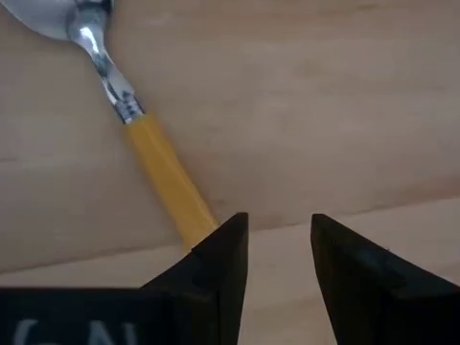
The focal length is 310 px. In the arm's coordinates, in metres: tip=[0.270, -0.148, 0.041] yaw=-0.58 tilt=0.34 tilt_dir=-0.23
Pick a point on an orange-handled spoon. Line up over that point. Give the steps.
Orange-handled spoon: at (153, 164)
Going straight down, the gripper lands at: (243, 190)
Error right in the picture ~ -0.041 m
Error up in the picture ~ 0.016 m
Picture right, in the arm's axes = (cos(yaw), sin(yaw)) = (cos(-0.58), sin(-0.58)) = (0.836, -0.548)
Picture up, in the arm's axes = (-sin(yaw), cos(yaw)) = (0.548, 0.836)
Move = error right * picture right + error up * picture up = -0.041 * (0.836, -0.548) + 0.016 * (0.548, 0.836) = (-0.026, 0.036) m
New position = tip + move = (0.270, -0.148) + (-0.026, 0.036) = (0.244, -0.112) m
Length of the move = sqrt((-0.026)**2 + 0.036**2) = 0.044 m
Already lined up (within 0.02 m)? 0.044 >= 0.02, so no
